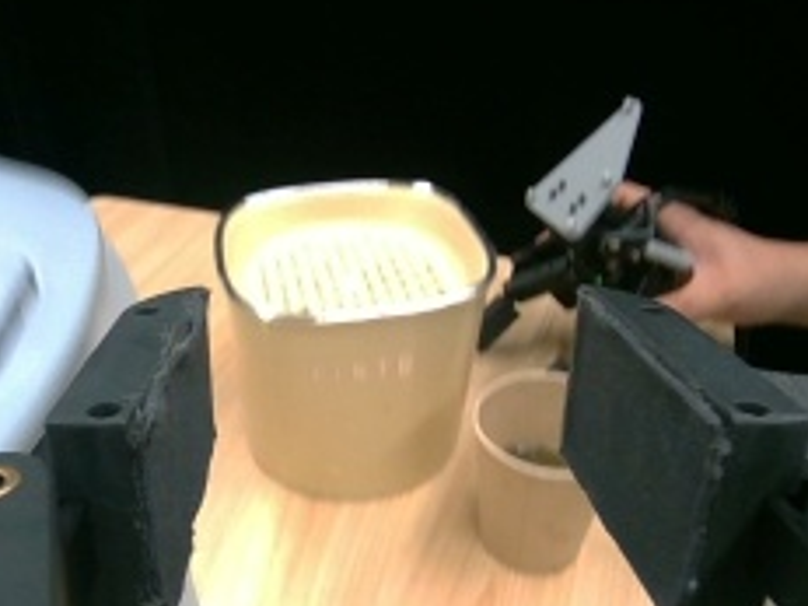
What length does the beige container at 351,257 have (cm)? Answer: I make the beige container at 351,257 about 18.6 cm.
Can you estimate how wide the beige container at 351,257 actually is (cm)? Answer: It's about 11.9 cm across.
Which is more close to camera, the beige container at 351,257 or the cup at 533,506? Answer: the cup
